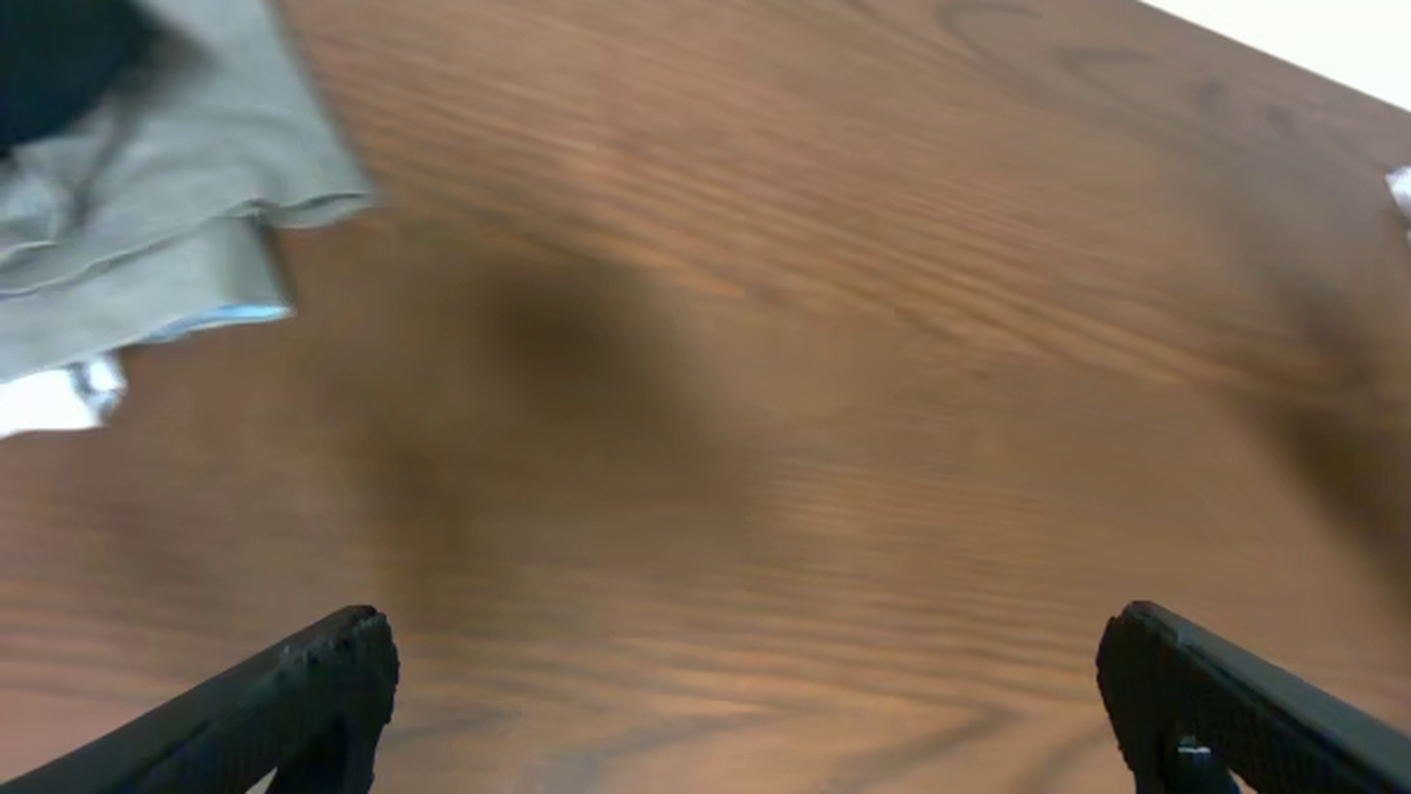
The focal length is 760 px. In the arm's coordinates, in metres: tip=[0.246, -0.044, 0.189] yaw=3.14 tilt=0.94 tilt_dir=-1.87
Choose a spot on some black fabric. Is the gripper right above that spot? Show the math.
Black fabric: at (75, 33)
Going straight down, the gripper lands at: (532, 691)
Gap right in the picture ≈ -0.163 m
Gap up in the picture ≈ 0.175 m
Picture right, in the arm's axes = (cos(yaw), sin(yaw)) = (cos(3.14), sin(3.14)) = (-1.000, 0.002)
Picture up, in the arm's axes = (-sin(yaw), cos(yaw)) = (-0.002, -1.000)
Move = gap right * picture right + gap up * picture up = -0.163 * (-1.000, 0.002) + 0.175 * (-0.002, -1.000) = (0.163, -0.175) m
Target = tip + move = (0.246, -0.044) + (0.163, -0.175) = (0.409, -0.219) m
Length of the move = sqrt(0.163^2 + (-0.175)^2) = 0.239 m
Lined up (within 0.02 m)? 0.239 >= 0.02, so no
